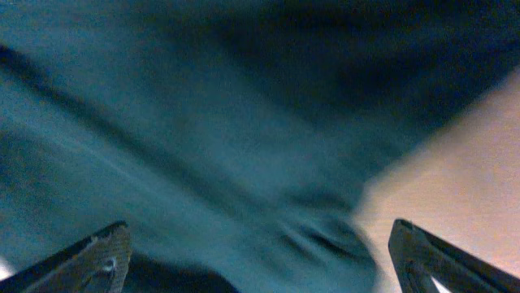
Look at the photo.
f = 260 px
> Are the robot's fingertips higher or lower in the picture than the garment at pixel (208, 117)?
The robot's fingertips are lower in the picture.
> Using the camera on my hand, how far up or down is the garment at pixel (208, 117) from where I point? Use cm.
Should be 2.0cm up.
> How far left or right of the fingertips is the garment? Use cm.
It comes to 3.0cm to the left.
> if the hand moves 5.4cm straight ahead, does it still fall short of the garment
yes
